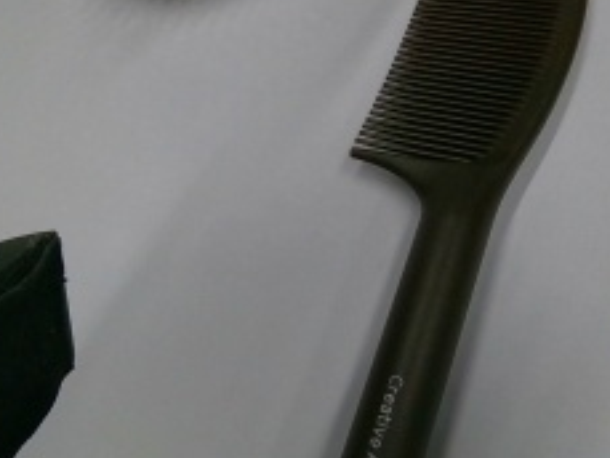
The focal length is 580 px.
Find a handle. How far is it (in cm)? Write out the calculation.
Location: (400, 403)
Edge pixels: (369, 376), (440, 397)
Span in pixels = √((440 − 369)² + (397 − 376)²) = 74 px
Actual span ≈ 1.7 cm
Depth = focal length × actual span / span in pixels = 580 × 1.7 / 74 = 13.3 cm
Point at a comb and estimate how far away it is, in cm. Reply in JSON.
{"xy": [488, 43], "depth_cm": 17.1}
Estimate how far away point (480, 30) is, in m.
0.173
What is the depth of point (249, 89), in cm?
18.8
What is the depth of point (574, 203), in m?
0.157
